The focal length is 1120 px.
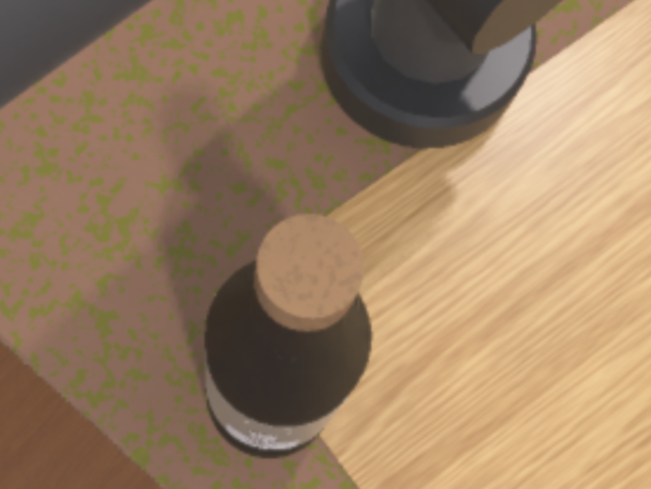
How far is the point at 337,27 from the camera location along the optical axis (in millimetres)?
552

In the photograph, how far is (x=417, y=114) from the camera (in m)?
0.543

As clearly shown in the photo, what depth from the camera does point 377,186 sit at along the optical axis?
56.8 cm

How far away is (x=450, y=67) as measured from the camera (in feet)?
1.748

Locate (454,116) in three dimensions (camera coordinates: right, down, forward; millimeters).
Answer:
(62, -62, 545)

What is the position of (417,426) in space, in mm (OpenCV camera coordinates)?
(43, 86, 535)

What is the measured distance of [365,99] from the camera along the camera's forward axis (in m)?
0.546

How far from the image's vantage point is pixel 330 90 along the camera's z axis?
57.6cm

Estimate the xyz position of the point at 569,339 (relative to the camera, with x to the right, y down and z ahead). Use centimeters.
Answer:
(11.9, 4.6, 55.5)

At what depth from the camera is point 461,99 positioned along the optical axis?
0.547 meters

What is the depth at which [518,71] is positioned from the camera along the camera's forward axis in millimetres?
554

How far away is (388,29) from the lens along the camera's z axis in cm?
52.6
